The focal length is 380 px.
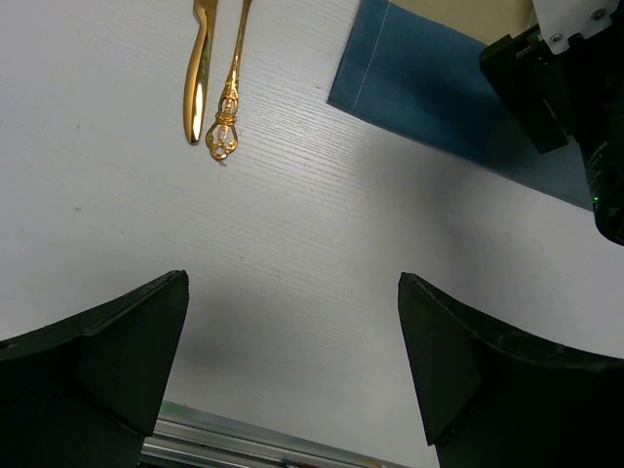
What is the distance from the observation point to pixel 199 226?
31.7 centimetres

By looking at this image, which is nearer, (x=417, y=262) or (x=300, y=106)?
(x=300, y=106)

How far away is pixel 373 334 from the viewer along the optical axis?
342 millimetres

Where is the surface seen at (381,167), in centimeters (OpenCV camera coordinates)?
(6.6, -6.1, 32.9)

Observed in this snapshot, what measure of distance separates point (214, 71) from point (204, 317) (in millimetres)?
203

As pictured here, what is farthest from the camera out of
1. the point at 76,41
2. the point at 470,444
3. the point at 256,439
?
the point at 256,439

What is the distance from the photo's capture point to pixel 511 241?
1.144 feet

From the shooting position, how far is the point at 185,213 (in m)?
0.315

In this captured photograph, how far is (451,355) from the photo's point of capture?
0.307 feet

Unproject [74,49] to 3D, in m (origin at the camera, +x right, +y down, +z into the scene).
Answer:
(-0.179, -0.147, 0.294)

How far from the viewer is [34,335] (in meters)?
0.084

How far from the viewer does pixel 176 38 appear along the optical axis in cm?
30.2

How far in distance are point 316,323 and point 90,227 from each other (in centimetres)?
20.3

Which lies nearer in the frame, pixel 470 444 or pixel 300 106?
pixel 470 444

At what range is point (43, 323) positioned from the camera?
30.9cm

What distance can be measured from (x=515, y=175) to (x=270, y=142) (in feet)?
0.720

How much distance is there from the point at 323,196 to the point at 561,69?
18.2 centimetres

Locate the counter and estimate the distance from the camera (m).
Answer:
[117, 234], 0.310 m
